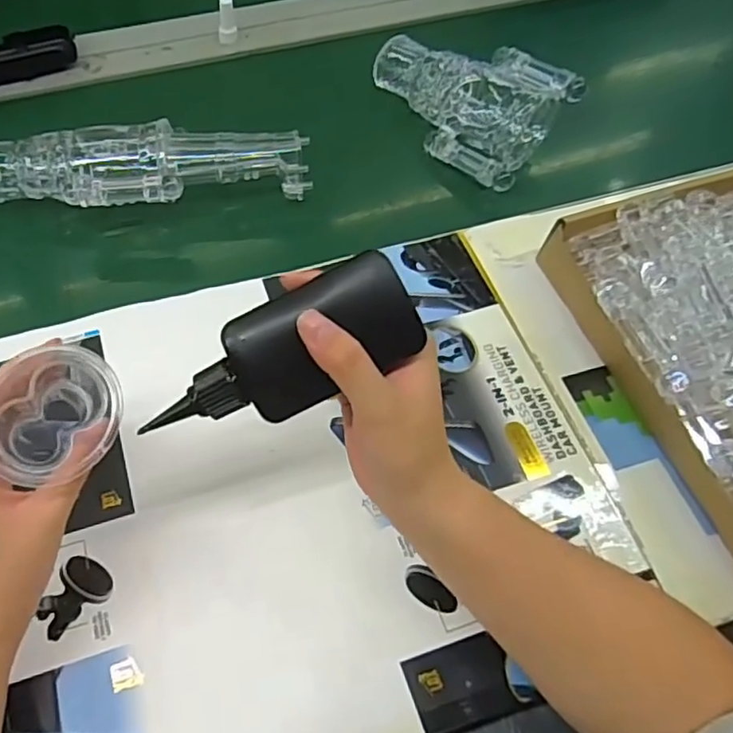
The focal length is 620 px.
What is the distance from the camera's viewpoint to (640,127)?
1.550 metres

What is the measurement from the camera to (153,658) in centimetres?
38.4

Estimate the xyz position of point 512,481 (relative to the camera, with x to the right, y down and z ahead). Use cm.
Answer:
(10.0, 8.0, 47.5)

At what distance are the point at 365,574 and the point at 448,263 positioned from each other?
27.2 centimetres

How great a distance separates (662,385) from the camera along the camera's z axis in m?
0.466

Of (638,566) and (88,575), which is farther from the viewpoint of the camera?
(638,566)

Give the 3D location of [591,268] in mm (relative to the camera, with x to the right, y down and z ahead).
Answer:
(172, -80, 514)

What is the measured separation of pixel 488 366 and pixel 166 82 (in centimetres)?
46.0

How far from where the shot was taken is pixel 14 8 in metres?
0.768

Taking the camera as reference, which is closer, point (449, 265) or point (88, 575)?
point (88, 575)

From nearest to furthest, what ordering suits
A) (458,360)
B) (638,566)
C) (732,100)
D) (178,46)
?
(638,566)
(458,360)
(178,46)
(732,100)

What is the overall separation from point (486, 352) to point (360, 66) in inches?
13.54

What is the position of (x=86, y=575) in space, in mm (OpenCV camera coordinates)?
(-184, 135, 397)

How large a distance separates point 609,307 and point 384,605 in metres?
0.265

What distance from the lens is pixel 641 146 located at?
1.569 m

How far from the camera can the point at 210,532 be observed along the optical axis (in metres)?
0.419

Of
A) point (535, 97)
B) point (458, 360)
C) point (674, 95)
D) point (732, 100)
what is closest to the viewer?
point (458, 360)

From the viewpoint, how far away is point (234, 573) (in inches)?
16.23

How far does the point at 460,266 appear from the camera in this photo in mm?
556

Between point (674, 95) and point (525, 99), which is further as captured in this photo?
point (674, 95)

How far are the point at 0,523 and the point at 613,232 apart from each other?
477 mm

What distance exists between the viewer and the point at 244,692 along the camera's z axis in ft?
1.265

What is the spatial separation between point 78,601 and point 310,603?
14.8cm
